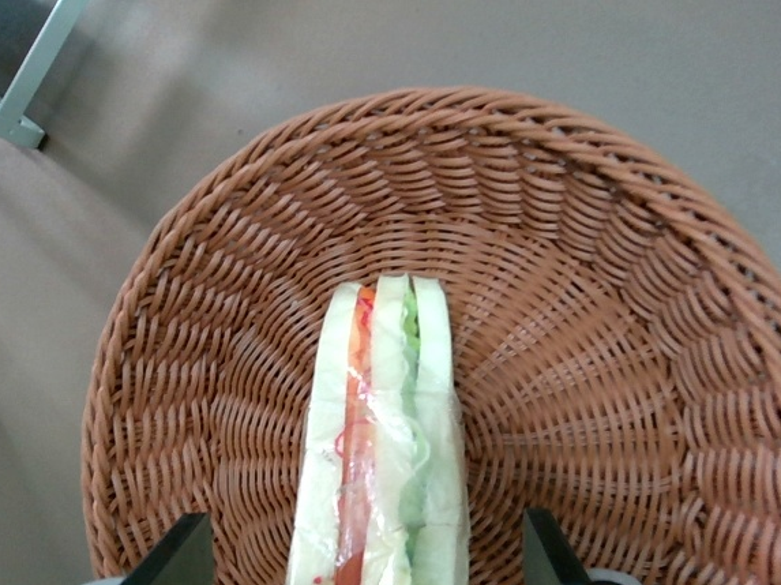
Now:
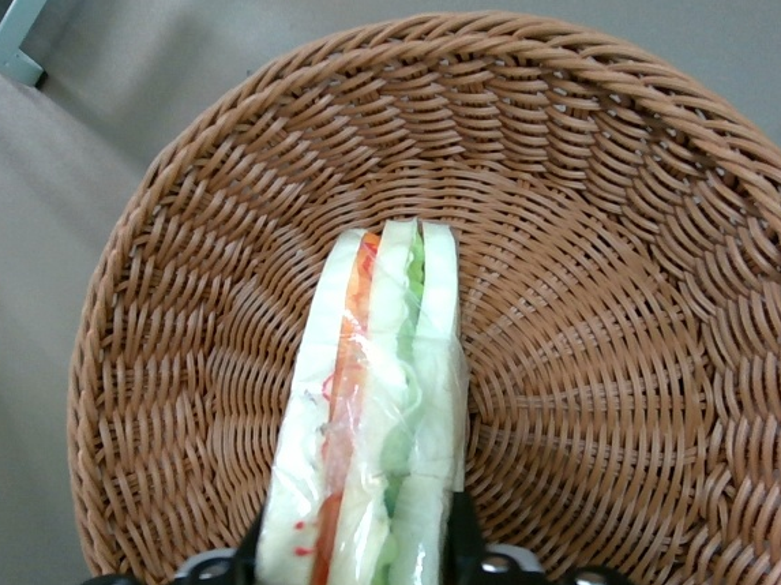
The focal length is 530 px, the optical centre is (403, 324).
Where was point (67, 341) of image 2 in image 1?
[76, 391]
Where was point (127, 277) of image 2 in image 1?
[133, 336]
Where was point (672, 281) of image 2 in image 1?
[642, 322]
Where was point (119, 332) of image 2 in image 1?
[127, 387]
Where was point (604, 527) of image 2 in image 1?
[589, 554]
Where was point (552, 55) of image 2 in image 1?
[520, 127]
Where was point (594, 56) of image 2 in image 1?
[559, 127]
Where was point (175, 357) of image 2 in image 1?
[180, 406]
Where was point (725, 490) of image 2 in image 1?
[698, 516]
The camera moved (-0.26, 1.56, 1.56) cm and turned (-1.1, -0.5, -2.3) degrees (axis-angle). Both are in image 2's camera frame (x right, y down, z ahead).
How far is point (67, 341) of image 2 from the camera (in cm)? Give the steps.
Same point in image 1: (76, 391)
Lens distortion: small
Corrected for the turn = (76, 391) rotated by (1.1, 0.5, 2.3) degrees = (81, 367)
Parallax in y = 367 − 341 = 26 px
Pixels from centre = 367 − 324 = 43 px
Depth = (focal length × move down − pixels from centre × move ahead) ÷ parallax = (530 × 1.56 − 43 × 1.56) ÷ 26 = (826.8 − 67.08) ÷ 26 = 759.72 ÷ 26 = 29.2 cm
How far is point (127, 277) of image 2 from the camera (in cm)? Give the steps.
Same point in image 1: (133, 336)
Lens distortion: small
Corrected for the turn = (133, 336) rotated by (1.1, 0.5, 2.3) degrees = (139, 315)
Parallax in y = 315 − 277 = 38 px
Pixels from centre = 315 − 324 = -9 px
Depth = (focal length × move down − pixels from centre × move ahead) ÷ parallax = (530 × 1.56 − (-9) × 1.56) ÷ 38 = (826.8 − (-14.04)) ÷ 38 = 840.84 ÷ 38 = 22.1 cm
